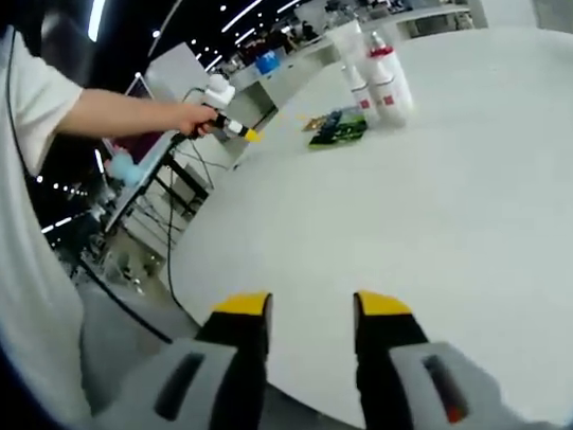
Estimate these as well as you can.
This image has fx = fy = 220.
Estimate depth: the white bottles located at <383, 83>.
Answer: Estimated at 26.1 cm.
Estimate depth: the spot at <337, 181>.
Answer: Estimated at 31.2 cm.
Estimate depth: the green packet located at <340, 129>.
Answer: Estimated at 39.7 cm.
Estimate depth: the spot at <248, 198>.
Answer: Estimated at 43.4 cm.
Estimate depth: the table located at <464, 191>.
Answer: Estimated at 17.8 cm.
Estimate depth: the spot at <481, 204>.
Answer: Estimated at 15.7 cm.
